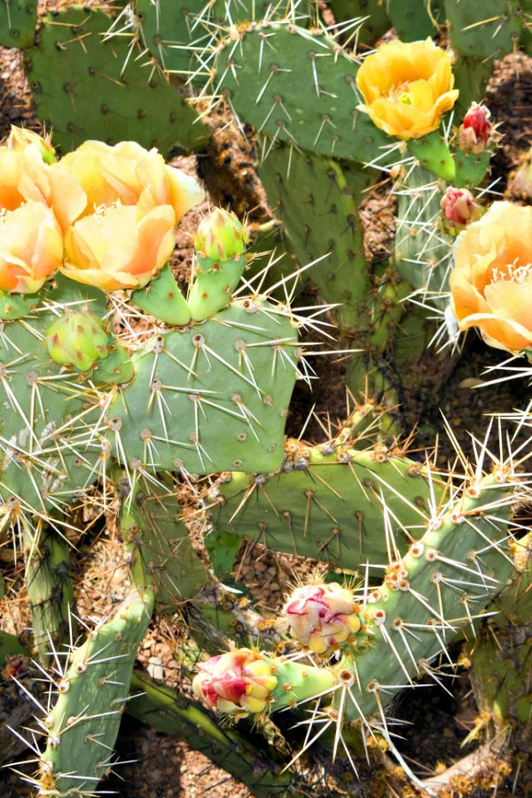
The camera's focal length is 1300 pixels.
the green flower bud at [77, 340] z-depth: 683 millimeters
less depth (the cactus fruit at [216, 263] vs point [260, 508]): the cactus fruit at [216, 263]
the pink flower bud at [235, 682] camera depth: 684 millimeters
larger camera distance the yellow cactus flower at [129, 178] or point [209, 588]: point [209, 588]
